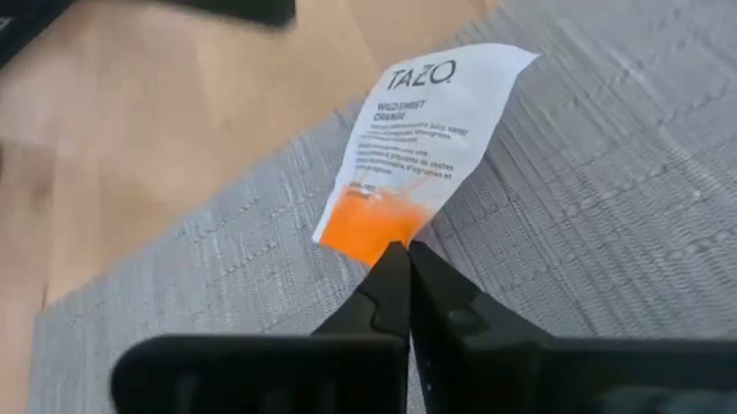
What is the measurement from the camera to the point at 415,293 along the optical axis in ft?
0.286

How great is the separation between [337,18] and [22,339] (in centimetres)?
25.6

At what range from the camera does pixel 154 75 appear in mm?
240

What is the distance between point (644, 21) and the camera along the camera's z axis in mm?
119

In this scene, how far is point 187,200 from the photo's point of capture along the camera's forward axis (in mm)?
190

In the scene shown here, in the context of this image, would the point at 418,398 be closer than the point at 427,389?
No

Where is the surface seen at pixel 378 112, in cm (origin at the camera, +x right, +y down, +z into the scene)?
(0.4, -3.6, 14.3)

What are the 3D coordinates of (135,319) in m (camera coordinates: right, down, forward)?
(-0.114, 0.055, 0.181)

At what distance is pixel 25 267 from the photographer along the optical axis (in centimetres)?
24.0

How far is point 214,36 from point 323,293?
0.574 feet

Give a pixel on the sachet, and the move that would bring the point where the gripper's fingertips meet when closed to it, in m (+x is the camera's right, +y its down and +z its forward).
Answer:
(420, 137), offset (0.007, -0.043, 0.019)

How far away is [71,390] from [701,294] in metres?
0.260

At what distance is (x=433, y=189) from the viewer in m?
0.121

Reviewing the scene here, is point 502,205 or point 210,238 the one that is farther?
point 210,238

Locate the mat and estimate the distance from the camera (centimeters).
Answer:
(599, 207), 10.9 centimeters

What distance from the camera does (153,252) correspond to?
19.0 cm

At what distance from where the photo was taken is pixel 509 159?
4.93 inches

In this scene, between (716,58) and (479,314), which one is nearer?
(479,314)

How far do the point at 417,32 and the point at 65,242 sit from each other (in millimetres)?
240
